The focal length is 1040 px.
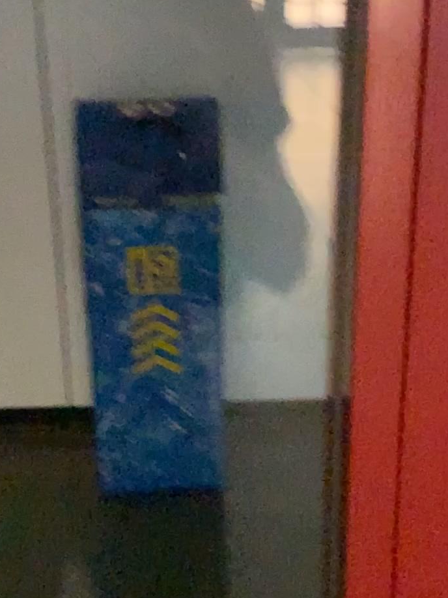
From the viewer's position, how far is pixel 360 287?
0.40m

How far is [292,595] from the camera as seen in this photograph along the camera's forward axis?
2.52 m

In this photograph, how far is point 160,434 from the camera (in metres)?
1.12

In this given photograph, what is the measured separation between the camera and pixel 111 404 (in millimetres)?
1100

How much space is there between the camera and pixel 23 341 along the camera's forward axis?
105 cm

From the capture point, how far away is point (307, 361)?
3291 millimetres

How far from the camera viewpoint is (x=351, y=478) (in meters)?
0.43

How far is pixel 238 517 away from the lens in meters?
2.83

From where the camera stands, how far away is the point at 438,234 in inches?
15.1
